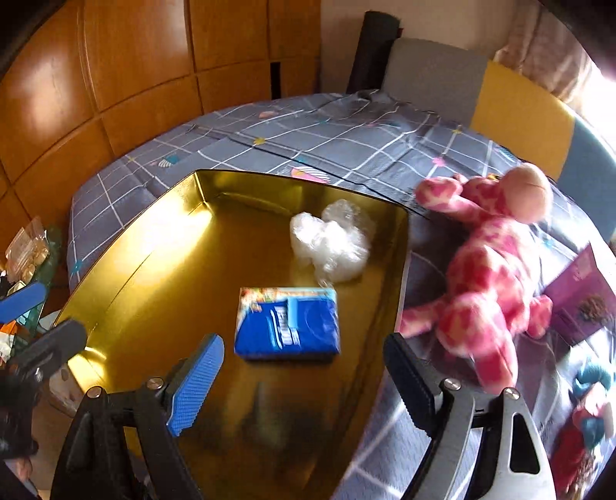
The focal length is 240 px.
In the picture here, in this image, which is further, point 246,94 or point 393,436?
point 246,94

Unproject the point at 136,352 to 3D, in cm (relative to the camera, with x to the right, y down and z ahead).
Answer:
(-15.8, 8.0, 17.4)

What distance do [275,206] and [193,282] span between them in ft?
0.426

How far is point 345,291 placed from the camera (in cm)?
21.0

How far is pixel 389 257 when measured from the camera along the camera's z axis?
0.224 meters

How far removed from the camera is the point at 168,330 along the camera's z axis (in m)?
0.189

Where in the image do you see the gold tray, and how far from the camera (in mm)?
(127, 246), 213 mm

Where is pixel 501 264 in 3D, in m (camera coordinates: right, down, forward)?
(0.148, -0.003, 0.131)

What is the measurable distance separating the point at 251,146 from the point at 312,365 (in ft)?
1.348

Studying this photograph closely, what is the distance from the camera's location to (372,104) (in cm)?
63.3

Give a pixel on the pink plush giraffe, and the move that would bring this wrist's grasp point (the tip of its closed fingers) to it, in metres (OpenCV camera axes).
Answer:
(497,277), offset (0.141, -0.030, 0.001)

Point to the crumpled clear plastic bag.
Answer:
(331, 244)

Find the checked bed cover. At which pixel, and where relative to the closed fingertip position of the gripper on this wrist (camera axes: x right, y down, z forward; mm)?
(308, 131), offset (12, -342, 334)

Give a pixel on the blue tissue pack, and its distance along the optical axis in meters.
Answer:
[288,322], 0.161 meters

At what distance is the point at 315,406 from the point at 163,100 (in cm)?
94.3

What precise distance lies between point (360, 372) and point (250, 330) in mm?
88

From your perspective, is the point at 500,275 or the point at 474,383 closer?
the point at 500,275

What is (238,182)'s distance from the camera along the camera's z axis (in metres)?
0.275

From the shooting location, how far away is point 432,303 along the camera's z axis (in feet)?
0.626

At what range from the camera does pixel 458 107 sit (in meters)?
0.535

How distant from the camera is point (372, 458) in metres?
0.124
